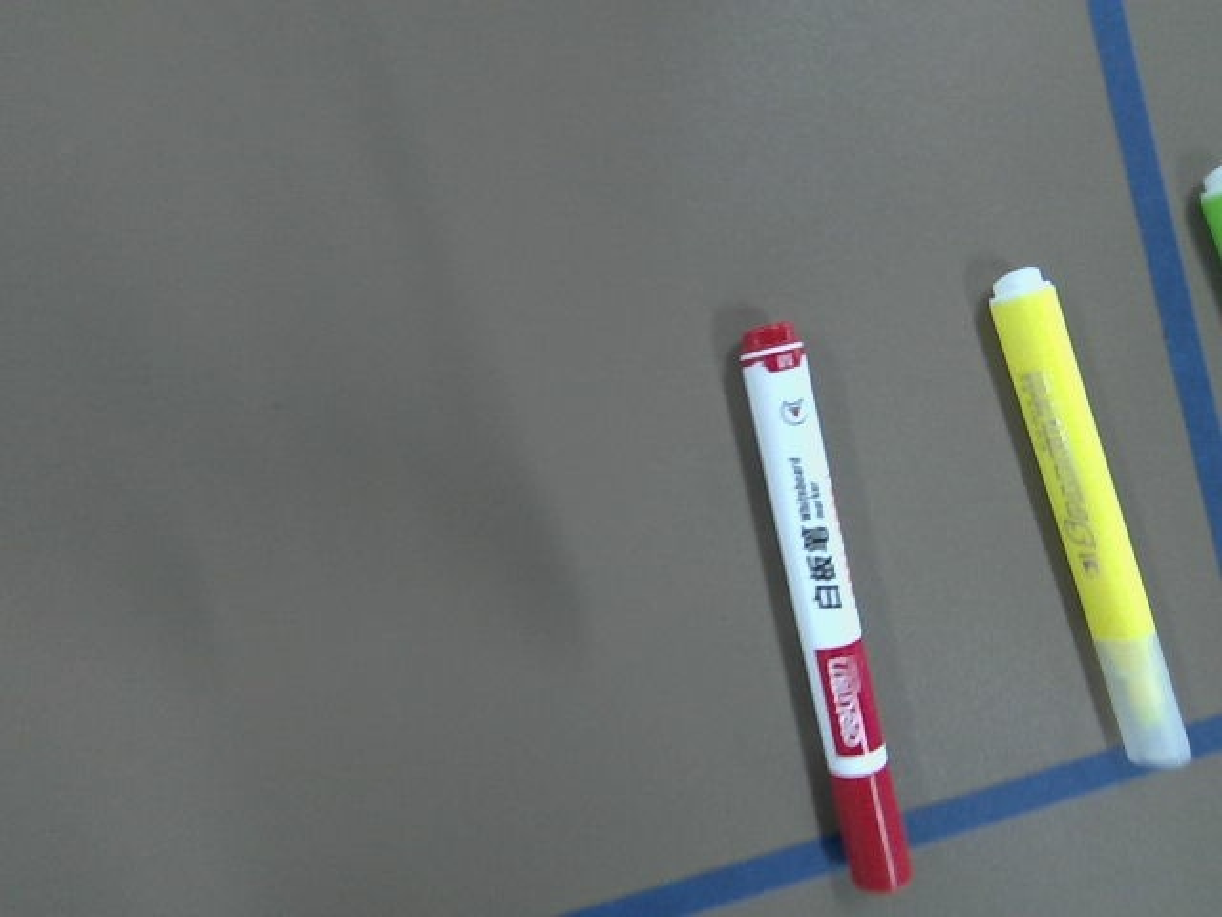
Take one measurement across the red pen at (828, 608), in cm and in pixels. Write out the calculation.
True size ≈ 1.4 cm
Endpoints: (797, 615), (853, 603)
Size in pixels = √((853 − 797)² + (615 − 603)²) = 57 px
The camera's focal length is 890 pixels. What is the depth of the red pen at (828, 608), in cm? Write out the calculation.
Depth = focal length × true size / size in pixels = 890 × 1.4 / 57 = 21.9 cm
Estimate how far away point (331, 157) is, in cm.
21.9
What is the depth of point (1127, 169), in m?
0.24
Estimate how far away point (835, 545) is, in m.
0.22
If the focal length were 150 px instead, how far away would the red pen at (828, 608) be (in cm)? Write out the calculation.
Depth = focal length × true size / size in pixels = 150 × 1.4 / 57 = 3.7 cm
